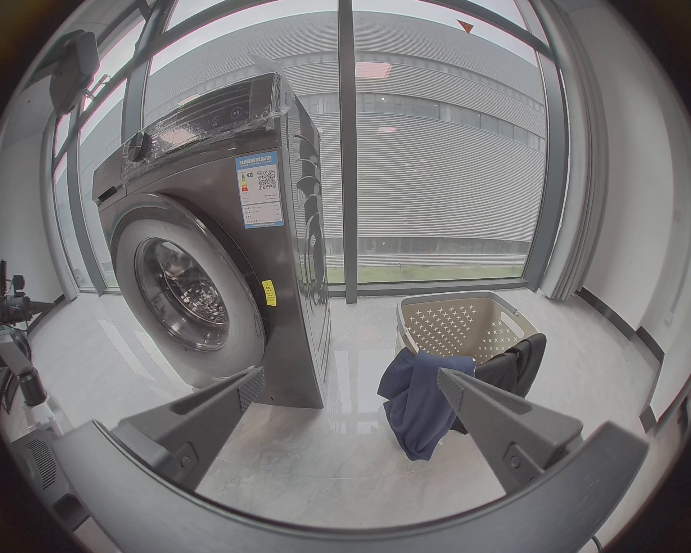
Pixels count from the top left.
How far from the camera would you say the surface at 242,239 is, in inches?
11.1 inches
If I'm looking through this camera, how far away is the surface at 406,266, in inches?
46.8 inches
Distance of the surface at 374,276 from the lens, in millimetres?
1216 millimetres
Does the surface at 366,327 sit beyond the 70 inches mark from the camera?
No
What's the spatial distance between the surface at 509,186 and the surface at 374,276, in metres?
1.120 metres
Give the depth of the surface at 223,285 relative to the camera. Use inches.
11.2 inches
